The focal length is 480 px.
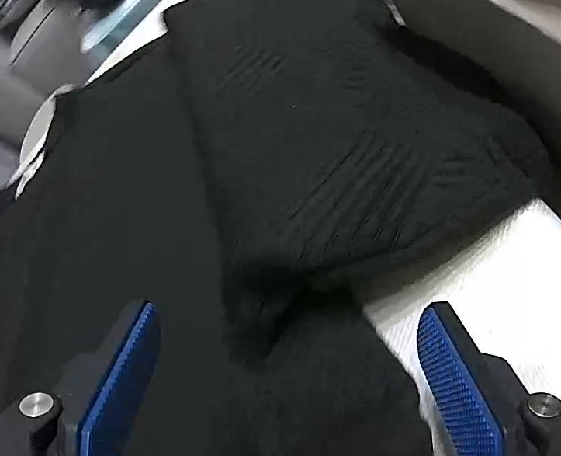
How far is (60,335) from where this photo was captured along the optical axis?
265 millimetres

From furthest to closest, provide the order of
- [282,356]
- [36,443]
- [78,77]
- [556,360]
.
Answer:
[78,77] > [282,356] > [556,360] > [36,443]

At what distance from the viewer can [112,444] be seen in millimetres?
81

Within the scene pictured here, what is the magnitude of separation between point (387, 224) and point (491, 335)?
50 mm

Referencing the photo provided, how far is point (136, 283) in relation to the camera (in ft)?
0.792

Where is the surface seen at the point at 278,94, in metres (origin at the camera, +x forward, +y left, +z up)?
(0.206, 0.001, 0.059)

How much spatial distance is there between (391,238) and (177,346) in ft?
0.365

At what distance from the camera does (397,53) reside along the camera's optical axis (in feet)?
0.643

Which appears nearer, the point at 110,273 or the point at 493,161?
the point at 493,161

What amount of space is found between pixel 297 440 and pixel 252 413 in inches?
0.88

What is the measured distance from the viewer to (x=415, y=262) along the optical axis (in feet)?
0.531

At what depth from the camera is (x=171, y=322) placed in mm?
216

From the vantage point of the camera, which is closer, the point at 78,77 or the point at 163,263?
the point at 163,263

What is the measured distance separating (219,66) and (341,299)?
140 millimetres

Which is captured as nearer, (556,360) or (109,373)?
(109,373)

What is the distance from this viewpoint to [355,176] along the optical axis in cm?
16.4

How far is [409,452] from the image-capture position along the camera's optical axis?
0.440ft

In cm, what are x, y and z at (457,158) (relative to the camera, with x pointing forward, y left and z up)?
(15.5, -6.1, 2.3)

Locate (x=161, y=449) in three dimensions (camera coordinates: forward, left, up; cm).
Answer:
(19.0, 5.2, -9.8)

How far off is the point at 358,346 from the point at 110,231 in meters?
0.181

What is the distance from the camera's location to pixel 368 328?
0.520 feet

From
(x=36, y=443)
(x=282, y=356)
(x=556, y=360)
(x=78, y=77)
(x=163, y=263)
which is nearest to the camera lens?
(x=36, y=443)

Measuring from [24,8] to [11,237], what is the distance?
156.6cm
